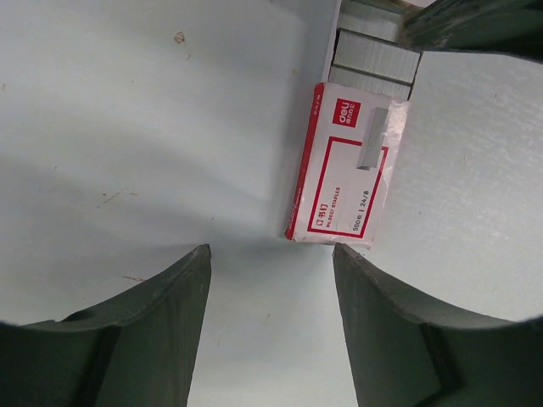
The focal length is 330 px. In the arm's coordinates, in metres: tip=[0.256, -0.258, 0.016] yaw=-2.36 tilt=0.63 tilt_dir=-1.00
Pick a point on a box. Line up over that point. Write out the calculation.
Box: at (355, 131)
Where the gripper would land: (268, 241)
Offset right in the image ≈ 0.036 m
Offset up in the image ≈ 0.049 m
Image right, in the arm's axes = (cos(yaw), sin(yaw)) = (cos(-2.36), sin(-2.36)) = (-0.710, -0.704)
Image up, in the arm's axes = (-sin(yaw), cos(yaw)) = (0.704, -0.710)
Move = offset right * image right + offset up * image up = 0.036 * (-0.710, -0.704) + 0.049 * (0.704, -0.710) = (0.009, -0.060) m
Target = tip + move = (0.256, -0.258) + (0.009, -0.060) = (0.265, -0.318) m
Length of the move = sqrt(0.009^2 + (-0.060)^2) = 0.061 m
Lined up to begin with (within 0.02 m)? 0.061 >= 0.02, so no
